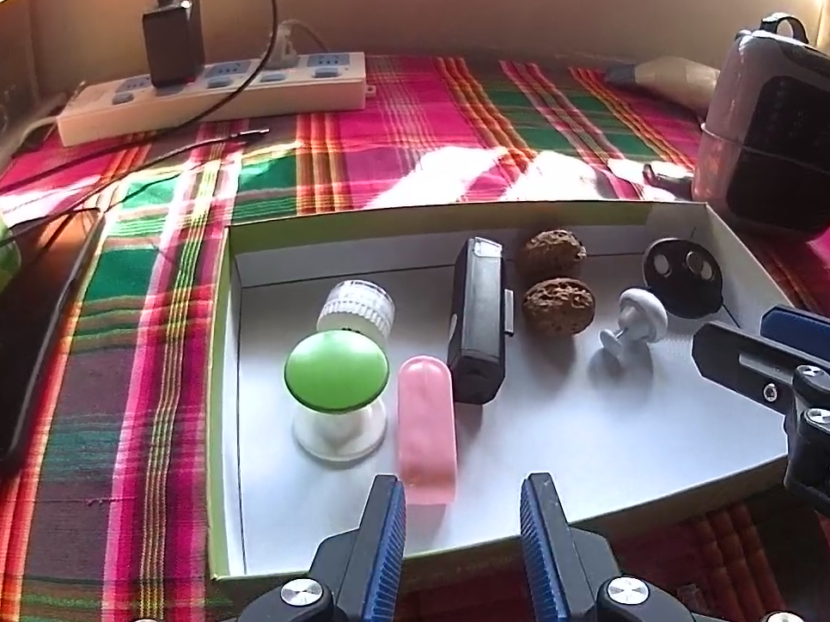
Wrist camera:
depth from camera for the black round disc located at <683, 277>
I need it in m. 0.238
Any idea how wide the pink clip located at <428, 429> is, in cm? 1.8
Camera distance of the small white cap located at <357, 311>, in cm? 18.5
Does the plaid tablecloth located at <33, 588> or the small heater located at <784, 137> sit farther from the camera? small heater
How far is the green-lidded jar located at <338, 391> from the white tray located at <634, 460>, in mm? 111
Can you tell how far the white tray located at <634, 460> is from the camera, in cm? 19.0
